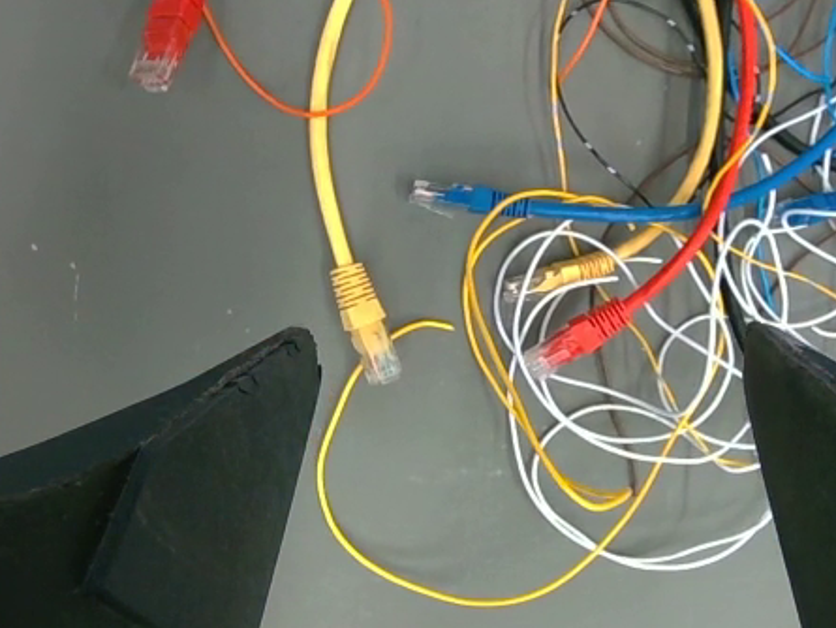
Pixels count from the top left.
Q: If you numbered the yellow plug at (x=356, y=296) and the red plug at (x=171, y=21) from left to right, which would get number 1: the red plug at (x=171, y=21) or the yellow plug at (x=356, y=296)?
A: the red plug
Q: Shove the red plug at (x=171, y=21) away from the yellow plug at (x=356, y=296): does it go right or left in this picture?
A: left
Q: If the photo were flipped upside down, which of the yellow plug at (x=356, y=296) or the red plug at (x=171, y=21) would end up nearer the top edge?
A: the yellow plug
